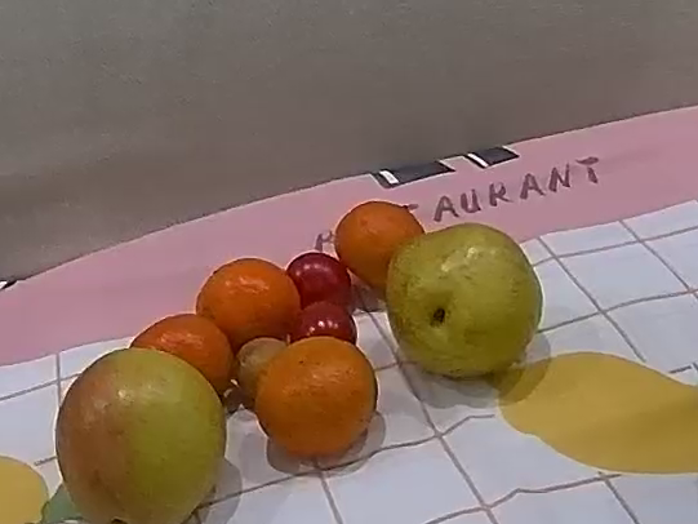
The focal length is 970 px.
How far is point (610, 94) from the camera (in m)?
0.56
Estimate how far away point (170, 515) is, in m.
0.34
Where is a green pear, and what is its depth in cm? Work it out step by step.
Location: (465, 288)
Edge pixels: (386, 300), (541, 300)
Apparent size = 541 - 386 = 155 px
Actual size ≈ 6.1 cm
Depth = focal length * actual size / apparent size = 970 * 6.1 / 155 = 38.2 cm
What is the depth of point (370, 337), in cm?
42.2
